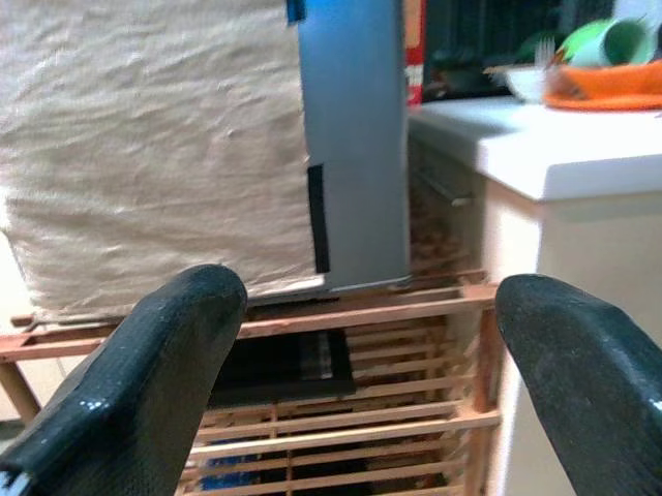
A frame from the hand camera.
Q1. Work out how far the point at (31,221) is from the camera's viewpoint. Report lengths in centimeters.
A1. 40.7

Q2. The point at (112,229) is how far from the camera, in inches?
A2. 16.4

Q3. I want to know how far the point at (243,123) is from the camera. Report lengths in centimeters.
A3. 39.6

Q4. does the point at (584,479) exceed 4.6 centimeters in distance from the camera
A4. Yep

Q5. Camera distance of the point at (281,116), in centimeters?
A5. 39.9

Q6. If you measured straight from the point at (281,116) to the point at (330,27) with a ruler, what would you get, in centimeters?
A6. 9.0

